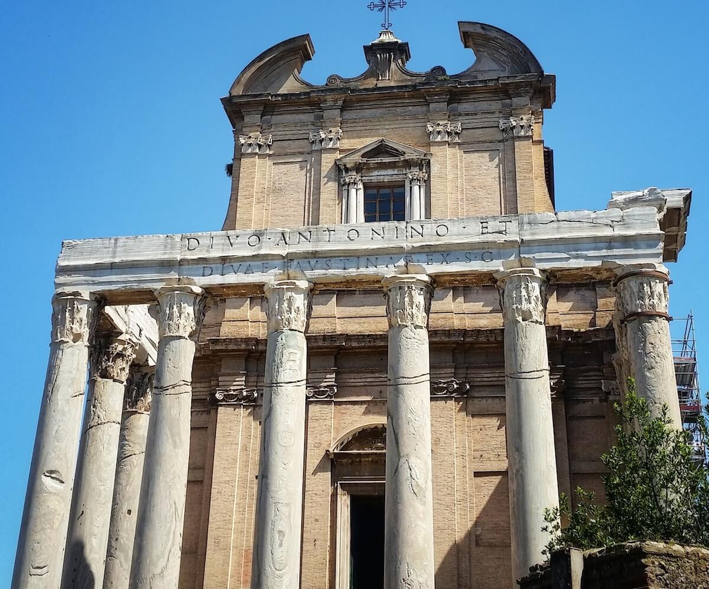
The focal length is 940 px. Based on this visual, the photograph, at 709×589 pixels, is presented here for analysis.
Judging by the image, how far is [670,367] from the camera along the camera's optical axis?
18.7 m

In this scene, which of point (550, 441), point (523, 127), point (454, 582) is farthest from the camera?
point (523, 127)

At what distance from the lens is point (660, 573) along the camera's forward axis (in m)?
10.1

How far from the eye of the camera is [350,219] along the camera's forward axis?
87.2ft

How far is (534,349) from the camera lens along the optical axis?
19.0 meters

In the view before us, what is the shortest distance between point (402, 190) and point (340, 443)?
7.80 meters

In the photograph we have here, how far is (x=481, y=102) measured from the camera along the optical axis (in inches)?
1092

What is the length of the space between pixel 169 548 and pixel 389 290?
691cm

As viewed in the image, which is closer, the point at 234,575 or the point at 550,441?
the point at 550,441

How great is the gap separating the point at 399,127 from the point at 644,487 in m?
16.0

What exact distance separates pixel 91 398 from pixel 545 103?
1558cm

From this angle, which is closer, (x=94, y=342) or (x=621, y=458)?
(x=621, y=458)

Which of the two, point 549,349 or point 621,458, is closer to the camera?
point 621,458

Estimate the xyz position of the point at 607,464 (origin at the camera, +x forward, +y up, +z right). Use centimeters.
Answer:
(1520, -275, 408)

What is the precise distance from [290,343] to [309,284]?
1.46 metres

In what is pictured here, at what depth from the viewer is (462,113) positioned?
27.7m

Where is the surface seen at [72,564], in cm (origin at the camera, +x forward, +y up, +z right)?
(2070, -593, -617)

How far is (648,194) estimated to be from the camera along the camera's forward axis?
20969mm

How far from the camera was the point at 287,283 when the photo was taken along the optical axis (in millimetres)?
20375

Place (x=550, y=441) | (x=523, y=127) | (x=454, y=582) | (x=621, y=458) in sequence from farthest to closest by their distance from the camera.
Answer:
(x=523, y=127)
(x=454, y=582)
(x=550, y=441)
(x=621, y=458)

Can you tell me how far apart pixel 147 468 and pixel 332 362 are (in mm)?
7054

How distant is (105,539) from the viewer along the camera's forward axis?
21.5 metres

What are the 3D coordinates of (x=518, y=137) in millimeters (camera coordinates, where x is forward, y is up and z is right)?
(27047, 4494, 4697)
